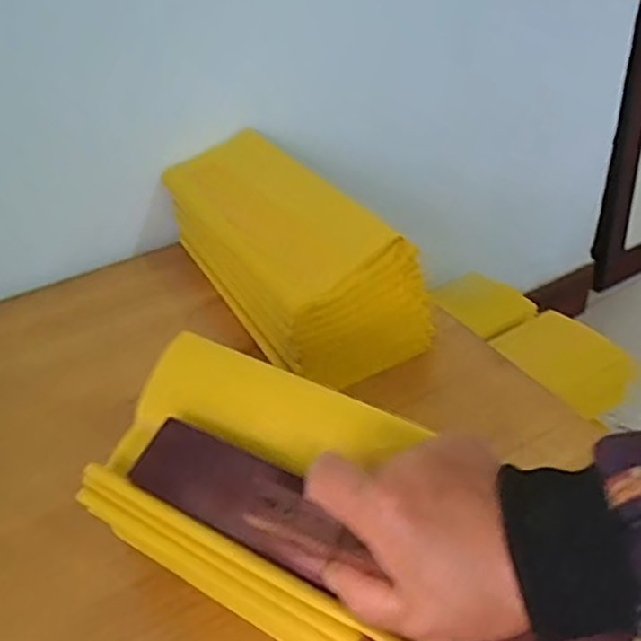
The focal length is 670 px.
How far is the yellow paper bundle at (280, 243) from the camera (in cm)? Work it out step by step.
Edges: (221, 144), (390, 367)
True size: about 26.7 cm
Apparent size = sqrt((390 - 221)^2 + (367 - 144)^2) = 280 px
Distance from the camera = focal length * true size / apparent size = 670 * 26.7 / 280 = 63.9 cm
